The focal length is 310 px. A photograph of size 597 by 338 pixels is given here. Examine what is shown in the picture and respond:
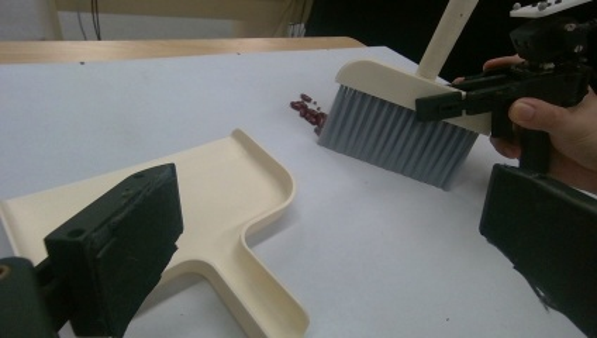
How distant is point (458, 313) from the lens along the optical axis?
8.42 inches

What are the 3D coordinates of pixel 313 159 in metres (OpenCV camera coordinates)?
(0.015, -0.009, 0.306)

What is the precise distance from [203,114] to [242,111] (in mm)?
44

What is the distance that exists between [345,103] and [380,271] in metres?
0.164

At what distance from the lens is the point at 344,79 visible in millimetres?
295

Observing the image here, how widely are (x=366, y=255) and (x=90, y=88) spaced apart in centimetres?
30.5

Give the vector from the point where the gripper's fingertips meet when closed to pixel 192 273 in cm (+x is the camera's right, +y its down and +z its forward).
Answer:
(-7.5, 6.2, 7.4)

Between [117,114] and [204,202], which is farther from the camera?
[117,114]

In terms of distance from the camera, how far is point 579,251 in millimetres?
64

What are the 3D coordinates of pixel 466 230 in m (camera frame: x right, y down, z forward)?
(0.157, 0.057, 0.283)

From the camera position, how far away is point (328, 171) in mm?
299

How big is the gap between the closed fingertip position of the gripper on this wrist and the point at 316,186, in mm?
166

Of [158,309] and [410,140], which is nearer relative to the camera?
[158,309]

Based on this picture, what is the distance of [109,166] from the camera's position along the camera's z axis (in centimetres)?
23.2

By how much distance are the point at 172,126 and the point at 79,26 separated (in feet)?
4.476

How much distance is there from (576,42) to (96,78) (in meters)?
0.437

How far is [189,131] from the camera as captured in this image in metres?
0.289

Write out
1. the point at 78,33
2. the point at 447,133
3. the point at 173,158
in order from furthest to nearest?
the point at 78,33 → the point at 447,133 → the point at 173,158

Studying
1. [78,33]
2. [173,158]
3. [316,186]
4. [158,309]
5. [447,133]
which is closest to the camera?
[158,309]

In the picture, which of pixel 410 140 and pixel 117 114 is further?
pixel 410 140

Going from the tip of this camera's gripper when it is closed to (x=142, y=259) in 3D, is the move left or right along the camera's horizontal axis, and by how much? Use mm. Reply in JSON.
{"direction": "left", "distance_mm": 46}

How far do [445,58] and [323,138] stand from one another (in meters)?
0.137

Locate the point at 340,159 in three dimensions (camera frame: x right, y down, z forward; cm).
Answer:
(4.3, -1.0, 31.7)

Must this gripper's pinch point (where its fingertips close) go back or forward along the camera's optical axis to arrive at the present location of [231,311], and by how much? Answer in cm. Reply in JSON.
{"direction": "forward", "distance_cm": 6.1}

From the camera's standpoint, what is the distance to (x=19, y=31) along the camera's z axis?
56.70 inches

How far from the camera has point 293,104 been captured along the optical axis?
37.6 centimetres

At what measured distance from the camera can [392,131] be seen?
31.2 cm
